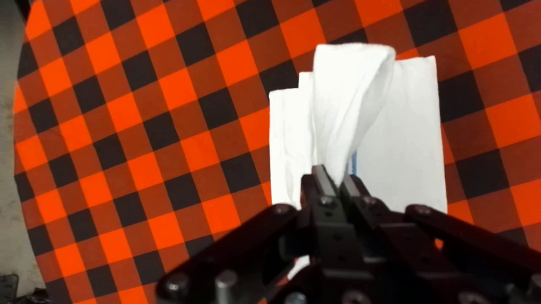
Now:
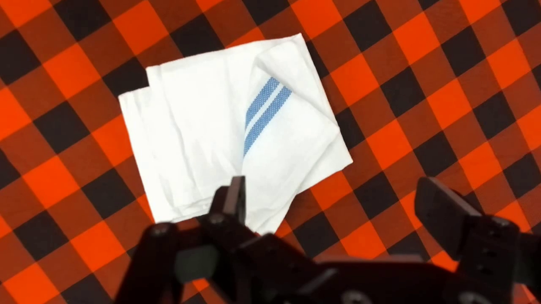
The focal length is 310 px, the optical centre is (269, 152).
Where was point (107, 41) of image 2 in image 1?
[271, 42]
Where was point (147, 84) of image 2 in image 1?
[296, 86]
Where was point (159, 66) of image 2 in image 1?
[310, 71]
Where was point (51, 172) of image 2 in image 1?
[201, 144]
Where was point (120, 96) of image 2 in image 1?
[271, 92]
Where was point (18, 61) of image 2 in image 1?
[199, 48]
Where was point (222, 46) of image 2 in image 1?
hidden
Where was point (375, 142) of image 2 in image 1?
[520, 193]
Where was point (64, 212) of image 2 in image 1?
[203, 178]
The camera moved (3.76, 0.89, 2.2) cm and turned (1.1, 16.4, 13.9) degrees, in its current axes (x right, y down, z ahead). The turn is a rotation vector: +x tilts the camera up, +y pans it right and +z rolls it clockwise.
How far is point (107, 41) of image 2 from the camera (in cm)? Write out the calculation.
Same point in image 1: (271, 42)
Lens distortion: small
Corrected for the turn = (271, 42) rotated by (-1.1, -16.4, -13.9) degrees = (153, 57)
Parallax in x = 153 - 107 = 46 px
Pixels from centre = 153 - 269 = -116 px
Depth = (focal length · move right - pixels from centre · move ahead) / parallax = (310 · 3.76 - (-116) · 2.2) / 46 = (1165.6 - (-255.2)) / 46 = 1420.8 / 46 = 30.9 cm
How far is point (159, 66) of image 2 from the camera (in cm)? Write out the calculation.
Same point in image 1: (310, 71)
Lens distortion: small
Corrected for the turn = (310, 71) rotated by (-1.1, -16.4, -13.9) degrees = (201, 80)
Parallax in x = 201 - 159 = 42 px
Pixels from centre = 201 - 269 = -68 px
Depth = (focal length · move right - pixels from centre · move ahead) / parallax = (310 · 3.76 - (-68) · 2.2) / 42 = (1165.6 - (-149.6)) / 42 = 1315.2 / 42 = 31.3 cm
